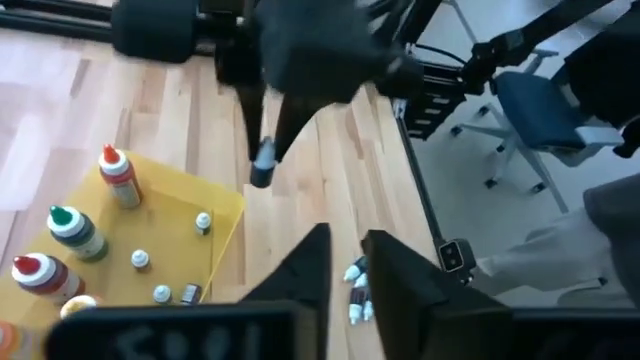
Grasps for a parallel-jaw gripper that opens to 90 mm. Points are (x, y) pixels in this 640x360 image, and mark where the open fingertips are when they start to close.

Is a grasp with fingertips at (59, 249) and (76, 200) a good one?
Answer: Yes

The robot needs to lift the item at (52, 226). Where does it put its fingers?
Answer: [[53, 248], [83, 201]]

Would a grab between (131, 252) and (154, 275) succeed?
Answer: Yes

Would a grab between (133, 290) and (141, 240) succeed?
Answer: Yes

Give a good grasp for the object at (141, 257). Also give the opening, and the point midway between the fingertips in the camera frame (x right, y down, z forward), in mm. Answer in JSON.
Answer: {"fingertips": [[126, 273], [158, 256]], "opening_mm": 38, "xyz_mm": [-221, 101, 395]}

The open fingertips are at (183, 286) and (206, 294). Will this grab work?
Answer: Yes

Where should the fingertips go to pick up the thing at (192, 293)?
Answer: [[189, 305], [195, 281]]

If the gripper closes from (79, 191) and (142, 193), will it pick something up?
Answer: No

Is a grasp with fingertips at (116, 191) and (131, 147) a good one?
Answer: Yes

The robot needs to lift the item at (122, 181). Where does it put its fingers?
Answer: [[91, 177], [141, 162]]

